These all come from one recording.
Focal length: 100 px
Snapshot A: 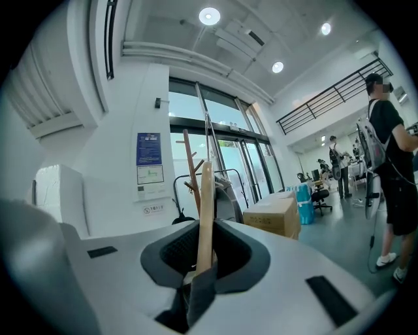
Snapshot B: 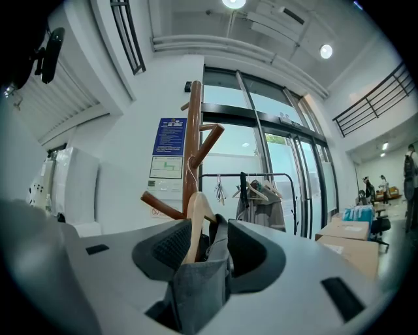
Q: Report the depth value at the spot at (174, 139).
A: about 0.89 m
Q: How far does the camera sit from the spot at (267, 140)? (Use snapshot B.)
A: about 1.43 m
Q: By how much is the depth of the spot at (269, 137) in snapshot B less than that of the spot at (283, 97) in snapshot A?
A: 1.85 m
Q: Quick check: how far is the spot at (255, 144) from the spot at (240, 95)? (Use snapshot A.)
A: about 2.15 m
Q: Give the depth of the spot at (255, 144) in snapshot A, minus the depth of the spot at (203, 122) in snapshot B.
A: 1.42 m
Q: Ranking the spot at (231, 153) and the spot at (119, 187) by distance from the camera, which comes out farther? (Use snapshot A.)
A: the spot at (231, 153)
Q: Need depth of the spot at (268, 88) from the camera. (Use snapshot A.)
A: about 3.37 m
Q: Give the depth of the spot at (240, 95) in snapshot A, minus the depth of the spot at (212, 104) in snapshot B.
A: 1.83 m
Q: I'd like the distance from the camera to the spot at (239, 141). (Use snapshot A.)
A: about 2.40 m
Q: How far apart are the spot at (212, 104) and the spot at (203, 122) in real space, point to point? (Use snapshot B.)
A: about 0.33 m
